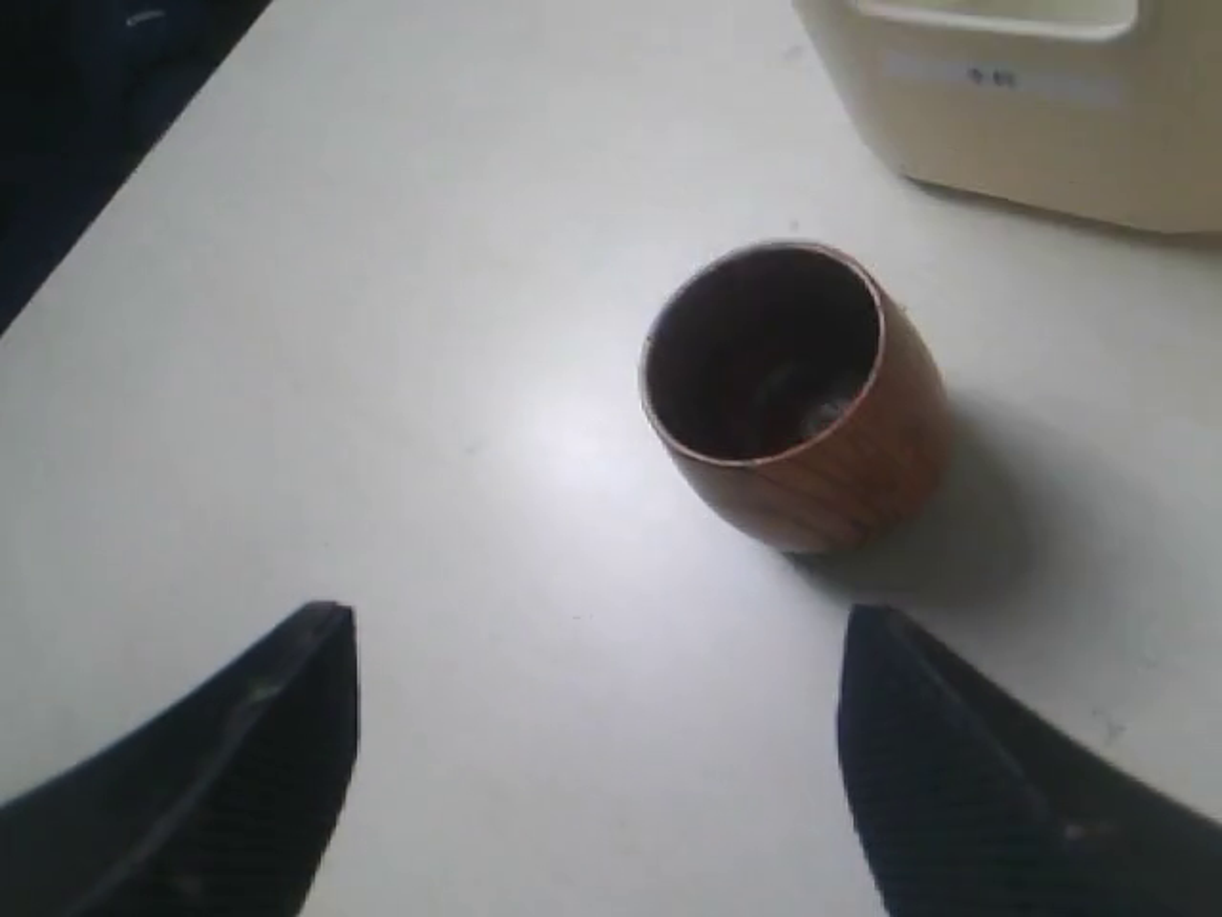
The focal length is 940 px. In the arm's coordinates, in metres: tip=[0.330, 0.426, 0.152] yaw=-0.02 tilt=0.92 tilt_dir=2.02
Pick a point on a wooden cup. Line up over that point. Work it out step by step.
Wooden cup: pixel (795, 396)
Going straight down, the gripper lands at: (912, 773)
Gap right in the image ≈ -0.020 m
Gap up in the image ≈ 0.110 m
Image right, in the arm's axes = (cos(yaw), sin(yaw)) = (cos(-0.02), sin(-0.02)) = (1.000, -0.020)
Image up, in the arm's axes = (-sin(yaw), cos(yaw)) = (0.020, 1.000)
Move = gap right × image right + gap up × image up = -0.020 × (1.000, -0.020) + 0.110 × (0.020, 1.000) = (-0.018, 0.110) m
New position = tip + move = (0.330, 0.426) + (-0.018, 0.110) = (0.312, 0.536) m
Length of the move = √((-0.018)² + 0.110²) = 0.111 m
Lined up before the move (within 0.02 m)? 0.111 ≥ 0.02, so no
